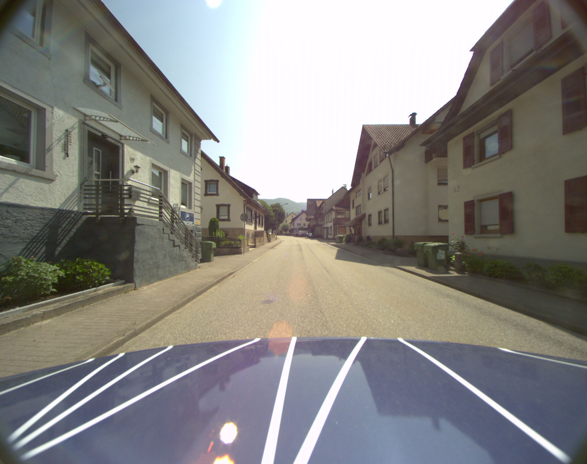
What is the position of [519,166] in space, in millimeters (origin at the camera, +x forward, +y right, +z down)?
(7047, 7699, -2317)

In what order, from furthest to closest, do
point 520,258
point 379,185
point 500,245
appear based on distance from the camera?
point 379,185
point 500,245
point 520,258

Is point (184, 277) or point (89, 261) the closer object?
point (89, 261)

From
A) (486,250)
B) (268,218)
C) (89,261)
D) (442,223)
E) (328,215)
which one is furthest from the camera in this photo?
(268,218)

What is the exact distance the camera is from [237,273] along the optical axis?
28.7 ft

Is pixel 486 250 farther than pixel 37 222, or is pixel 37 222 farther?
pixel 486 250

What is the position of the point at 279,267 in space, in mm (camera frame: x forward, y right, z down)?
(9992, -736, 1618)

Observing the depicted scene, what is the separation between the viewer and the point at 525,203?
6.85m

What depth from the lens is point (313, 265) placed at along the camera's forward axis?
1028 cm

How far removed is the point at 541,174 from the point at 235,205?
19080 mm

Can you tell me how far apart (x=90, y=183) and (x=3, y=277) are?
3122 millimetres

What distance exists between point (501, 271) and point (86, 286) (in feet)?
36.2

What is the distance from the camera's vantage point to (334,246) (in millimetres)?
24433

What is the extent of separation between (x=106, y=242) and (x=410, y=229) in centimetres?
1760

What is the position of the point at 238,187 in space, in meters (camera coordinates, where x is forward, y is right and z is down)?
(19.99, -5.48, -4.49)

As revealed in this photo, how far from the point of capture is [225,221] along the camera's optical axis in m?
19.9

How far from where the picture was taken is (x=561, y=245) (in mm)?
5928

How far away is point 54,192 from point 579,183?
514 inches

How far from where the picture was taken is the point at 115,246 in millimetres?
5166

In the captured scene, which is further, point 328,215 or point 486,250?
point 328,215

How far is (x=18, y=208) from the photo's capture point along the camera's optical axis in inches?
160

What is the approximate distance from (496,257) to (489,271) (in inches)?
73.8

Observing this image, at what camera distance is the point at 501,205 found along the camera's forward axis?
7629mm
